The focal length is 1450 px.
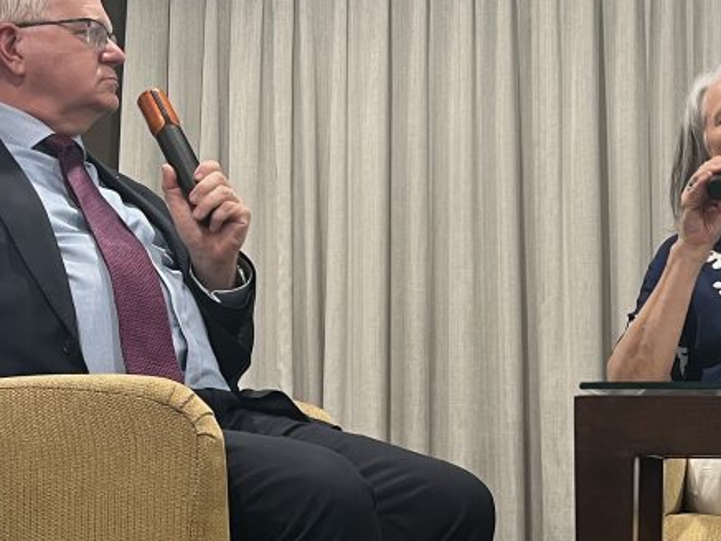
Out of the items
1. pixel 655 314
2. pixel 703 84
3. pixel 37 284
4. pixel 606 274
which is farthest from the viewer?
pixel 606 274

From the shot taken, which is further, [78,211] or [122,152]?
[122,152]

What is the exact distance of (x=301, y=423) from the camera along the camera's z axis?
2.02m

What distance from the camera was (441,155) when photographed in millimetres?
3208

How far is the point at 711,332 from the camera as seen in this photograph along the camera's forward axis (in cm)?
218

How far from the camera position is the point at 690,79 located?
3.07 m

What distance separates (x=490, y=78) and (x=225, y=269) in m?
1.35

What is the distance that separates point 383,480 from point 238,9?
1.76 meters

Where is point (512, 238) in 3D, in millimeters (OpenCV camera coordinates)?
(329, -70, 3120)

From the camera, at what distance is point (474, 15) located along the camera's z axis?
3.24m

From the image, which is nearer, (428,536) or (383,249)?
(428,536)

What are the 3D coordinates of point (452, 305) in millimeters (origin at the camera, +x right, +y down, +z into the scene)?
(201, 77, 3129)

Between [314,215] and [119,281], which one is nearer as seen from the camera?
[119,281]

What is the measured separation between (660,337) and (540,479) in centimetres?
103

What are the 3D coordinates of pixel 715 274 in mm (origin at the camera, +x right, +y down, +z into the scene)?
(551, 6, 2223)

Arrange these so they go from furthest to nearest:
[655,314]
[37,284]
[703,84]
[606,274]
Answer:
[606,274] → [703,84] → [655,314] → [37,284]

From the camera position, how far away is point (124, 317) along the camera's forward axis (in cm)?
183

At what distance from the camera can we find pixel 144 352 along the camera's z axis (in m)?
1.83

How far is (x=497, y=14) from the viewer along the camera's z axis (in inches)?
127

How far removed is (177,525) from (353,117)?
75.6 inches

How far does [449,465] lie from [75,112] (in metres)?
0.71

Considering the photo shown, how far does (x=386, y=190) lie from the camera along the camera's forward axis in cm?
322

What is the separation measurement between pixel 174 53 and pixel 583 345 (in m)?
1.17
